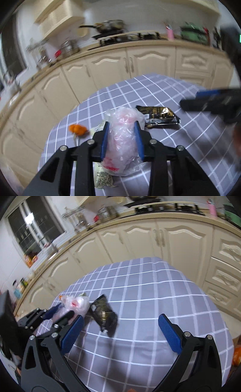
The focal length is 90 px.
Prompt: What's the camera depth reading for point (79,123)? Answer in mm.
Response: 207

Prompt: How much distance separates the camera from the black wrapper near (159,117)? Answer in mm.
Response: 153

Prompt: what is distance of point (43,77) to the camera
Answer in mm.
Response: 689

